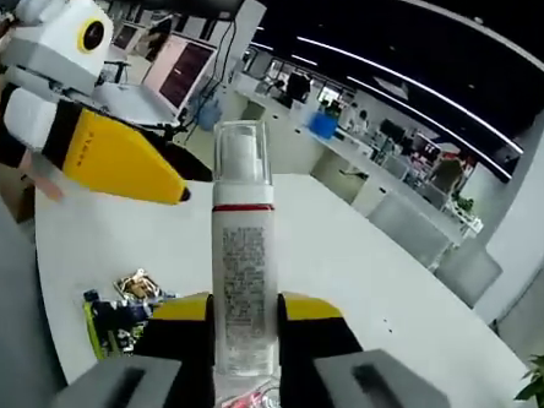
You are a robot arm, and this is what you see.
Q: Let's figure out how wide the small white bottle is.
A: 0.9 inches
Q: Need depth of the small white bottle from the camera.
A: 3.9 inches
